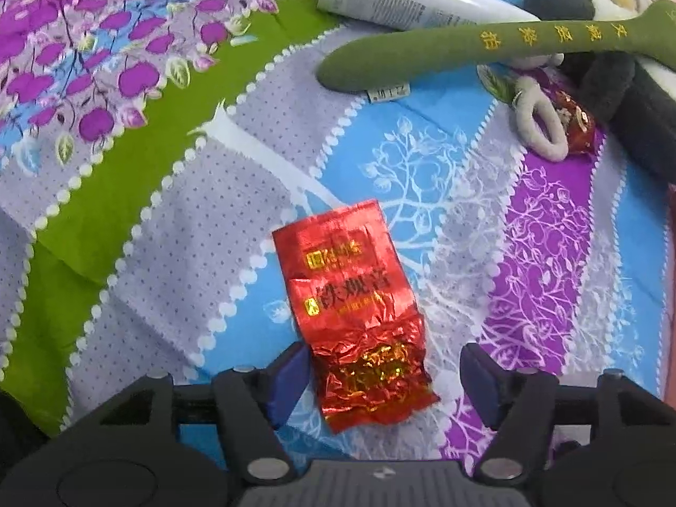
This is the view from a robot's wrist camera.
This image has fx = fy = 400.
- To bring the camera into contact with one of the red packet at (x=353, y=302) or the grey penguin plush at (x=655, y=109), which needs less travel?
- The red packet
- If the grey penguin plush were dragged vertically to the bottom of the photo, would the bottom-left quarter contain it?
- No
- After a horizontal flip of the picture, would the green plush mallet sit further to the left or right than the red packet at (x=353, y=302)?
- Left
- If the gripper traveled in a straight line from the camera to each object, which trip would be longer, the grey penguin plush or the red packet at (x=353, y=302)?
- The grey penguin plush
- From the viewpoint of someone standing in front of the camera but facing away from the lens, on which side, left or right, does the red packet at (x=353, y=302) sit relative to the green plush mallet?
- Left
